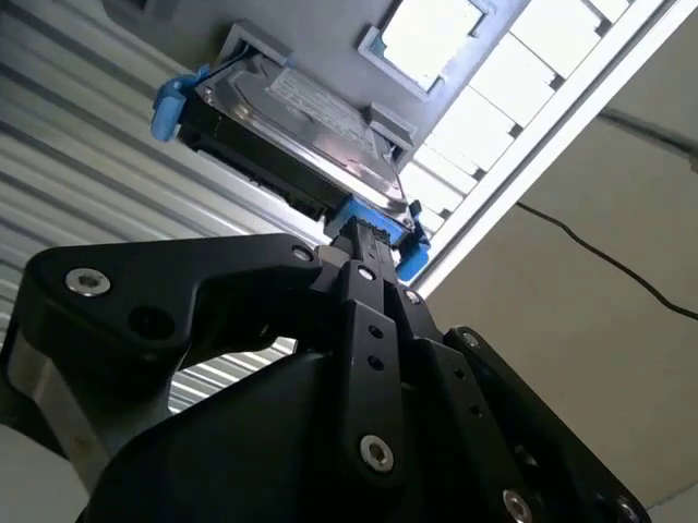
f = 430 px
distance camera the surface at 488,138
Reply in plain English.
The surface at 488,138 is at a depth of 31.1 cm.
closer to camera: the surface at 165,283 or the surface at 55,98? Reply in plain English.
When the surface at 165,283 and the surface at 55,98 are compared by distance to the camera, the closer is the surface at 165,283.
Please estimate how far the surface at 644,366 lies from the surface at 488,138. Reply in plain English.
Between the surface at 644,366 and the surface at 488,138, the distance is 161.0 cm.
Is the surface at 644,366 nearer than 100 cm to the camera or not? Write 1 for yes and 0 for no.
0
Which is further off, the surface at 49,300 or the surface at 307,97? Reply in plain English.
In this photo, of the surface at 49,300 and the surface at 307,97, the more distant one is the surface at 307,97.
Compute the depth of the surface at 480,123 in camera coordinates. Reply in plain English.
The scene depth at the surface at 480,123 is 30.5 cm.
